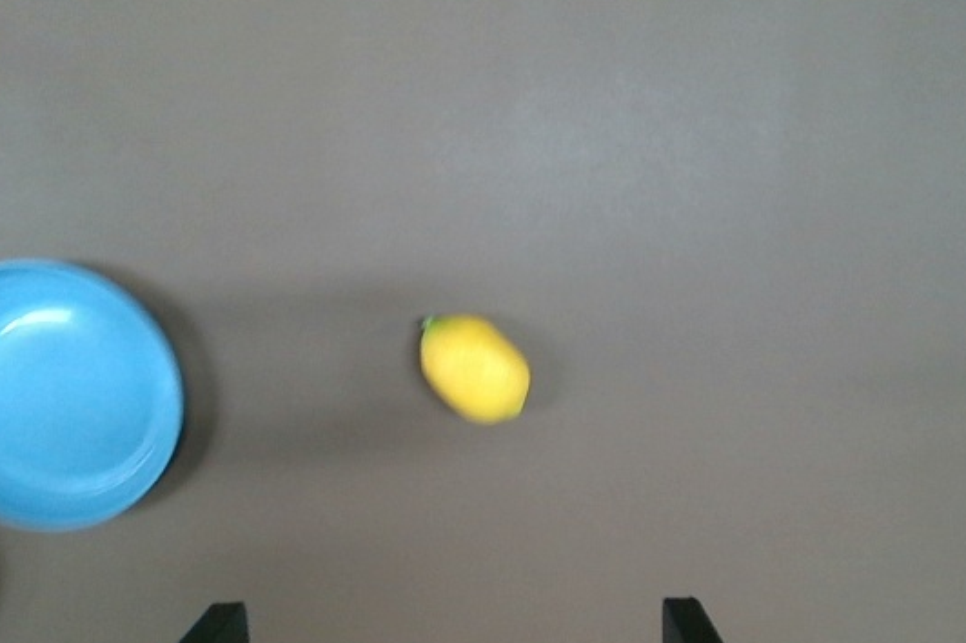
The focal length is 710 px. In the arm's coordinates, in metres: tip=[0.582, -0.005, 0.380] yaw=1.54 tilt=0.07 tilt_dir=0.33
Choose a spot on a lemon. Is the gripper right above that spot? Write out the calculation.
Lemon: at (474, 367)
Going straight down, the gripper lands at: (472, 354)
Offset right in the image ≈ 0.001 m
Offset up in the image ≈ -0.009 m
Image right, in the arm's axes = (cos(yaw), sin(yaw)) = (cos(1.54), sin(1.54)) = (0.031, 1.000)
Image up, in the arm's axes = (-sin(yaw), cos(yaw)) = (-1.000, 0.031)
Move = offset right × image right + offset up × image up = 0.001 × (0.031, 1.000) + (-0.009) × (-1.000, 0.031) = (0.009, 0.001) m
Target = tip + move = (0.582, -0.005) + (0.009, 0.001) = (0.591, -0.004) m
Length of the move = √(0.009² + 0.001²) = 0.009 m
Lined up (within 0.02 m)? 0.009 < 0.02, so yes
